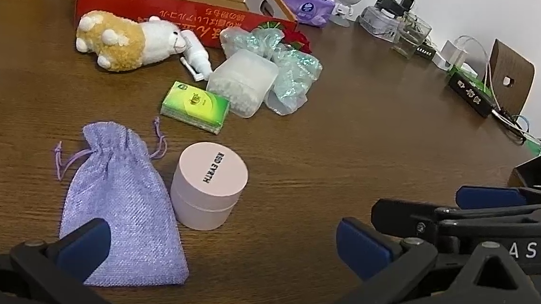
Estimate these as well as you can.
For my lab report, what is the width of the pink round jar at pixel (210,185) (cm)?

5.3 centimeters

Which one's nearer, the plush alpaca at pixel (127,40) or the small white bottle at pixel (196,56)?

the plush alpaca

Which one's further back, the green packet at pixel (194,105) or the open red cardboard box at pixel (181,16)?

the open red cardboard box

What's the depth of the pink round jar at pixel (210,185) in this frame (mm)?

262 millimeters

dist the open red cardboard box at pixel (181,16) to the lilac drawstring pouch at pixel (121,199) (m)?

0.308 meters

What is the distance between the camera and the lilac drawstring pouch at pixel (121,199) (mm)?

257 millimeters

